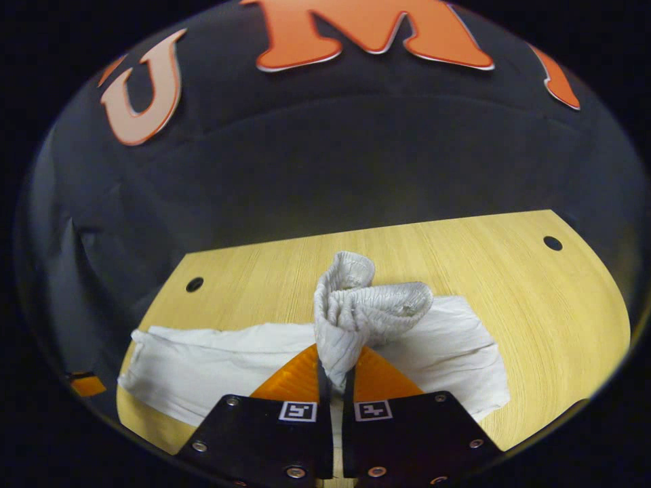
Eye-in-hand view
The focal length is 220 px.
### What's the range from the camera to the spot at pixel column 308, row 377? (in cm) Tell me briefly.
8.2 cm from the camera.

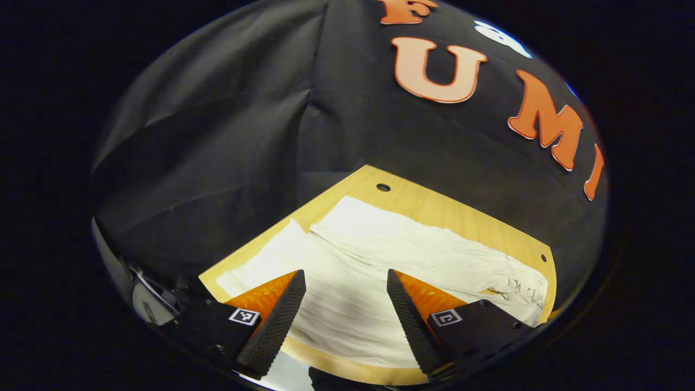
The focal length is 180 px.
### What's the range from the camera to the wooden table at column 434, row 209? (in cm) Tell me briefly.
64.8 cm from the camera.

